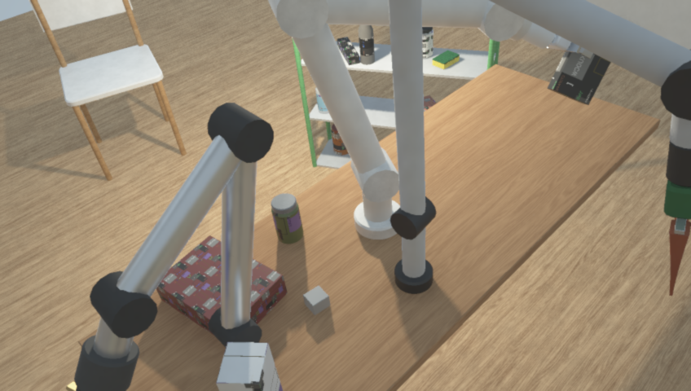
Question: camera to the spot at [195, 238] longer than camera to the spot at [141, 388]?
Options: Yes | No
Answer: Yes

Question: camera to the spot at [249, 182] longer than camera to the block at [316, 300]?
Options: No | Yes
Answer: No

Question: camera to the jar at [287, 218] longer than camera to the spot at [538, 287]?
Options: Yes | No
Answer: No

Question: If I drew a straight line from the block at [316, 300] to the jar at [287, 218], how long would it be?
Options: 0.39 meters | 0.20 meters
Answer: 0.20 meters

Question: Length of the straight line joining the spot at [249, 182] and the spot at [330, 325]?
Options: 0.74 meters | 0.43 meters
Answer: 0.43 meters

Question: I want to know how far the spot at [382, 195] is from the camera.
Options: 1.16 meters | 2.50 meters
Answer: 1.16 meters

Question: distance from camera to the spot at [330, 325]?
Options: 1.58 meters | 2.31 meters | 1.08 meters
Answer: 1.08 meters

